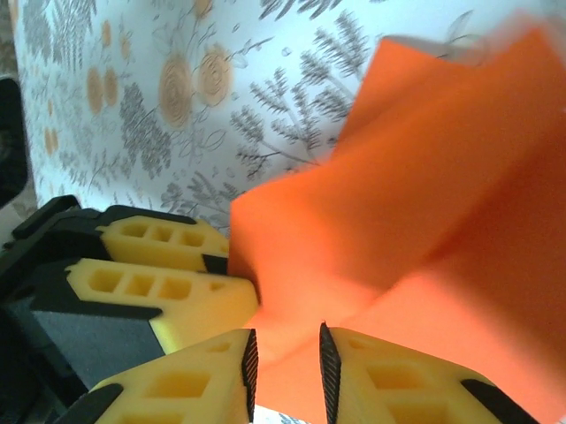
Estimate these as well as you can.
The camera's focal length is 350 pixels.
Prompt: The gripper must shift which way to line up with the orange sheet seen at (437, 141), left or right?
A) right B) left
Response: A)

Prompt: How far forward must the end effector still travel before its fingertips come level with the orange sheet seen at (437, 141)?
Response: 19 mm.

